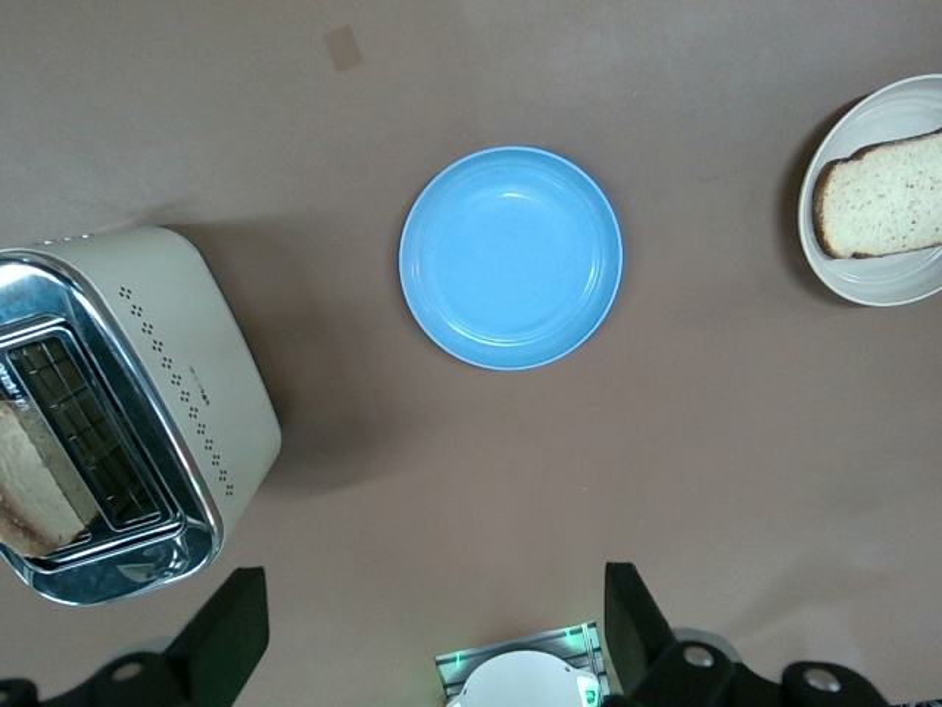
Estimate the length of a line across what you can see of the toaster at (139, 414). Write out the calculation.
Real span ≈ 27.9 cm
Edge pixels: (139, 227), (139, 592)
Span in pixels = 592 − 227 = 365 px
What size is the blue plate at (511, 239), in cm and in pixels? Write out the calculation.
Real span ≈ 19.8 cm
Edge pixels: (510, 148), (510, 368)
Span in pixels = 368 − 148 = 220 px
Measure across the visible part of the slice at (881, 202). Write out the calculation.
Real span ≈ 9.9 cm
Edge pixels: (873, 145), (888, 253)
Span in pixels = √((888 − 873)² + (253 − 145)²) = 109 px
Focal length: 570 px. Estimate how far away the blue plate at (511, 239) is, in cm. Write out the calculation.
Distance = focal length × real span ÷ span in pixels = 570 × 19.8 ÷ 220 = 51.3 cm
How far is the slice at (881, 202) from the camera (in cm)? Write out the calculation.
Distance = focal length × real span ÷ span in pixels = 570 × 9.9 ÷ 109 = 51.8 cm
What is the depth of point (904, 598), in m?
0.680
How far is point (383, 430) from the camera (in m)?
0.577
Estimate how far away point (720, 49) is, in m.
0.480
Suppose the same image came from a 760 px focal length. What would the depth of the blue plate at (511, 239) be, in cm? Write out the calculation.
Distance = focal length × real span ÷ span in pixels = 760 × 19.8 ÷ 220 = 68.4 cm
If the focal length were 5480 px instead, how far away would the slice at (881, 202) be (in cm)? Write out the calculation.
Distance = focal length × real span ÷ span in pixels = 5480 × 9.9 ÷ 109 = 497.7 cm
